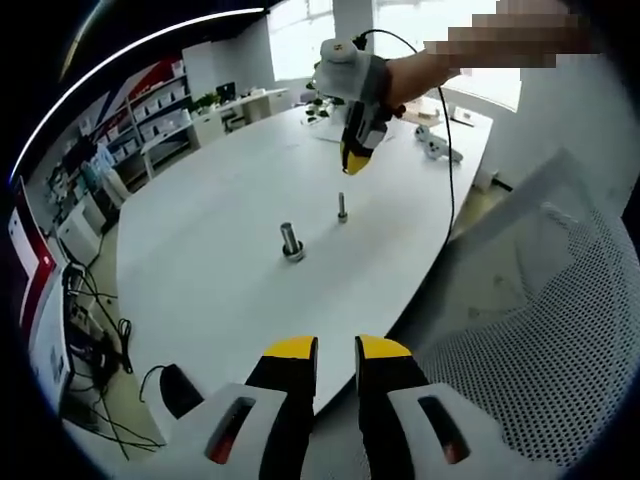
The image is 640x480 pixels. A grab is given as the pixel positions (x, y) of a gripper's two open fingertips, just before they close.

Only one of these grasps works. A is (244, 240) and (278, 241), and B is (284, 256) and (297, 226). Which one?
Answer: B

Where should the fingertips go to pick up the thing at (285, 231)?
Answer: [[276, 244], [304, 235]]

